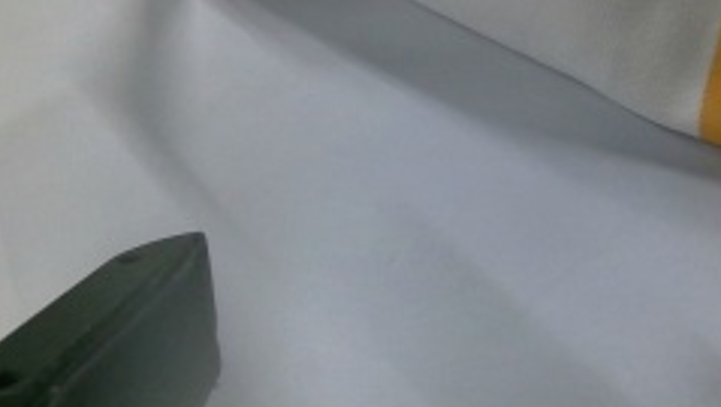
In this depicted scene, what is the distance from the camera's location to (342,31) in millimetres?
193

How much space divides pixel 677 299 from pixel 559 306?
0.024 meters

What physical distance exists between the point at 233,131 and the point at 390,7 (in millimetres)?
57

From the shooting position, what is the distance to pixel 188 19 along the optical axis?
0.216 m

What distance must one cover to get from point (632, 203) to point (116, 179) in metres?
0.135

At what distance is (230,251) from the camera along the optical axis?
0.166 m

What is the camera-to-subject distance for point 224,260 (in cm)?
16.6

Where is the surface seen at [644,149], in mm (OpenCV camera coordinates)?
(66, -13, 145)

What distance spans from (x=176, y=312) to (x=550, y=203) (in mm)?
90

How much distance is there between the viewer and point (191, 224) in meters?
0.174

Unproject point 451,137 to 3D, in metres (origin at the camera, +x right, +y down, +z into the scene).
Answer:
(0.023, -0.017, 0.163)

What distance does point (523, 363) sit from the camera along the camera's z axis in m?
0.130

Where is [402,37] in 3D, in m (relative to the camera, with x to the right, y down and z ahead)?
(0.012, -0.047, 0.185)

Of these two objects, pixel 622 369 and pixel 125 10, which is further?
pixel 125 10

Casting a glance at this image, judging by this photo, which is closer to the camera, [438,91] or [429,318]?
[429,318]

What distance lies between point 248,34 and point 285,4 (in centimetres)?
1.5

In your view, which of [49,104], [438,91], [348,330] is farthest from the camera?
[49,104]

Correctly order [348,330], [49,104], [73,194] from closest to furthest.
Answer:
1. [348,330]
2. [73,194]
3. [49,104]

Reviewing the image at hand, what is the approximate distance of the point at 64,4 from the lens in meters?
0.238

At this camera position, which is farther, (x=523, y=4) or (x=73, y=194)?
(x=73, y=194)

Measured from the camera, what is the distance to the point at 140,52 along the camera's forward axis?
21.4 centimetres

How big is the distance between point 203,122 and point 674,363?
13.7cm

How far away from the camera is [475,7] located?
5.71 inches
